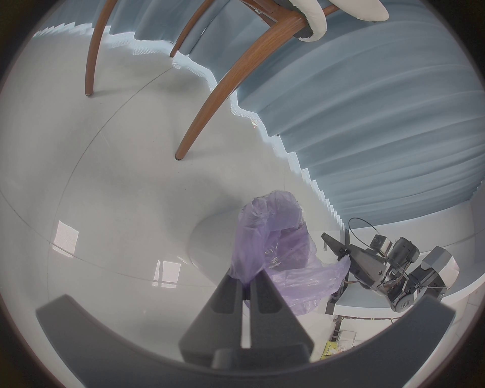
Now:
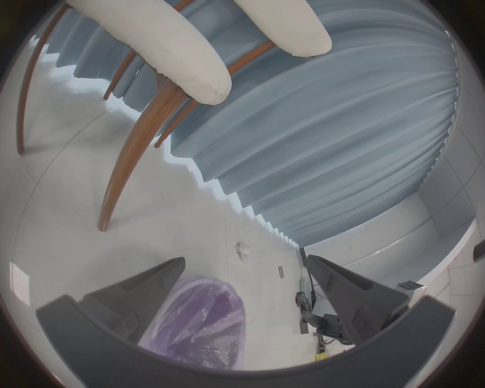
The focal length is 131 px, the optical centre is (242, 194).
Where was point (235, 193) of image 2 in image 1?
[294, 153]
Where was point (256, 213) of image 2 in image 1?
[312, 178]
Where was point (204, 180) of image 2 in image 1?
[269, 134]
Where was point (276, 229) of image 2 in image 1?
[327, 200]
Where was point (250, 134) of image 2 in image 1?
[318, 89]
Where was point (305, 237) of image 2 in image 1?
[355, 216]
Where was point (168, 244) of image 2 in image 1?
[235, 183]
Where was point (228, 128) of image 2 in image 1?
[295, 83]
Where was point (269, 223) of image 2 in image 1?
[322, 192]
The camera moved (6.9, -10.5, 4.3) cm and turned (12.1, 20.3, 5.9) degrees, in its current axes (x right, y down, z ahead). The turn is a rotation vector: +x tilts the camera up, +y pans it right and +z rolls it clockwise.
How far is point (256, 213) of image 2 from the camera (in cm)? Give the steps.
Same point in image 1: (312, 178)
Lens distortion: too large to triangulate
Depth by eye ≈ 110.6 cm
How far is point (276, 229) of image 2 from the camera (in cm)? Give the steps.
Same point in image 1: (327, 200)
Lens distortion: too large to triangulate
Depth by eye ≈ 155.8 cm
